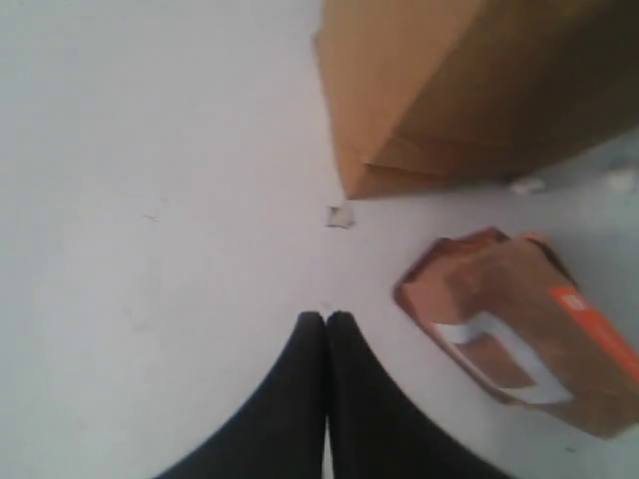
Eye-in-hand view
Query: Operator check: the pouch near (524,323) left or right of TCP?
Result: Right
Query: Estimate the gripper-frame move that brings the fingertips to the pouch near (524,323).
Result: Right 0.096 m, down 0.058 m, forward 0.102 m
